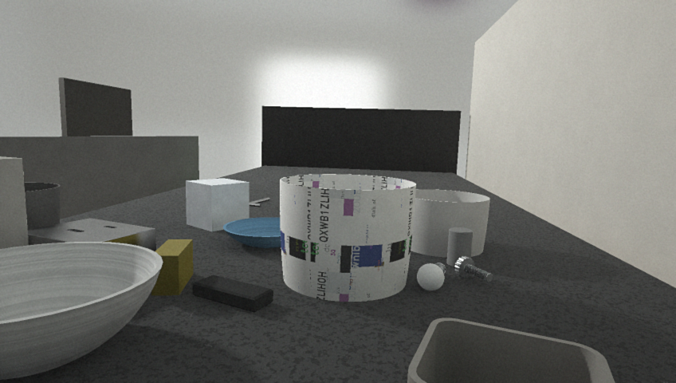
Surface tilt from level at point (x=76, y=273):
56°
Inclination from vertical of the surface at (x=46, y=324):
20°
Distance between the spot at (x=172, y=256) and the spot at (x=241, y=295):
65 mm
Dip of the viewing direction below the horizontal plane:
8°
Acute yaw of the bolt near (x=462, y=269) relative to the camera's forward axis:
25°
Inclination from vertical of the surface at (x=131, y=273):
28°
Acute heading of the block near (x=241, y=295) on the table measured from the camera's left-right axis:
28°
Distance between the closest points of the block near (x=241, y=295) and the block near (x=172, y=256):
11 mm
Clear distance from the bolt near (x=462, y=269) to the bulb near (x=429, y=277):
17 mm
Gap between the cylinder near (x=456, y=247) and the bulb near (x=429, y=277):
48 mm
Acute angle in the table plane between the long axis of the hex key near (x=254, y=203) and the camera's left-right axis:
69°
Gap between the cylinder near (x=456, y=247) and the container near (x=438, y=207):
10 mm
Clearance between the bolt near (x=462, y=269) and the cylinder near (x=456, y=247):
19 mm
